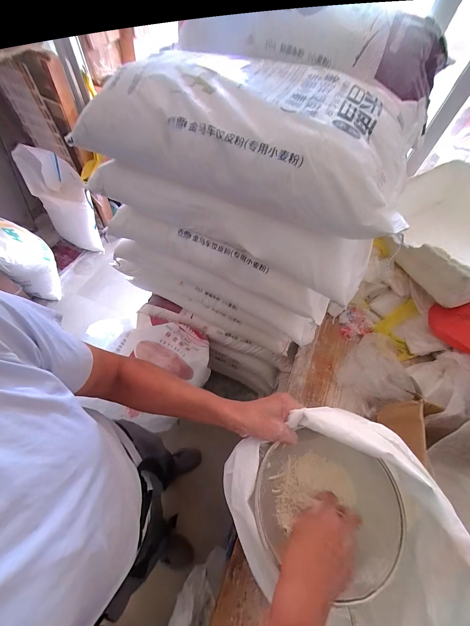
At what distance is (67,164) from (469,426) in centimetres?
214.3

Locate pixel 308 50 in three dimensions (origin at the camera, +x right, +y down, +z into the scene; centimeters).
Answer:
(17.8, -63.2, 59.7)

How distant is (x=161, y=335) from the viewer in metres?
1.02

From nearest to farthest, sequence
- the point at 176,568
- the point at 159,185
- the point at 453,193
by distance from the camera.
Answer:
the point at 159,185, the point at 453,193, the point at 176,568

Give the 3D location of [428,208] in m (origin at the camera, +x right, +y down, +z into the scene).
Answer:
(0.782, -0.425, 1.005)

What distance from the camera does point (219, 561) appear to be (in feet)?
3.64

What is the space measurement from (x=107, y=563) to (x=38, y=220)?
2.19 metres

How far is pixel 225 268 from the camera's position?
0.72m

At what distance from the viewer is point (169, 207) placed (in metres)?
0.65

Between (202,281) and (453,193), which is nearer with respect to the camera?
(202,281)

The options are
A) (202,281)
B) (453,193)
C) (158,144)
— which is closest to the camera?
(158,144)

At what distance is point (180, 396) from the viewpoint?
0.43m

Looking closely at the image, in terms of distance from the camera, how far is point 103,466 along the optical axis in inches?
12.11

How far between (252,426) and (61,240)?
209.0 cm

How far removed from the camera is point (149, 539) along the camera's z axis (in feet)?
1.65

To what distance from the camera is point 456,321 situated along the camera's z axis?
2.729 feet

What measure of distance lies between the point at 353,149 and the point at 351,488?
58.9 cm

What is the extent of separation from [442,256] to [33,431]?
39.89 inches

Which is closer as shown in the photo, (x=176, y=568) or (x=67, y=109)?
(x=176, y=568)

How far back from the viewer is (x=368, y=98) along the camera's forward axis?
527mm

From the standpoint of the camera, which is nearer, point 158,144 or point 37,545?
point 37,545

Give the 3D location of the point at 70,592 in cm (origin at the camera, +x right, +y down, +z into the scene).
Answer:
(-15.0, 25.6, 22.7)

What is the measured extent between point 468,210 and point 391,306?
1.492 feet
